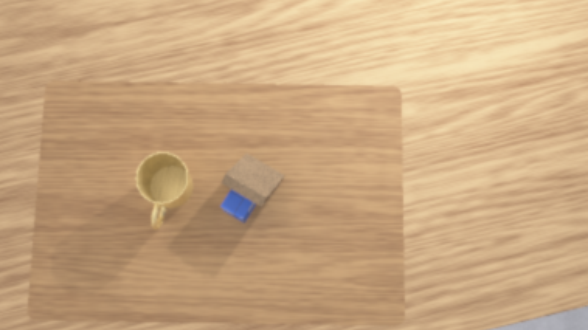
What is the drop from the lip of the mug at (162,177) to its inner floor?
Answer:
Around 9.3cm.
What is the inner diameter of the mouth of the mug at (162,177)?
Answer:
Around 8.1cm.
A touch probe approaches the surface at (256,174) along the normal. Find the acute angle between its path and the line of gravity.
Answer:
Around 54 deg.
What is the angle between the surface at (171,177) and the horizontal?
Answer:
Around 0 deg.
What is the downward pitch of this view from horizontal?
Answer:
Around 80 deg.
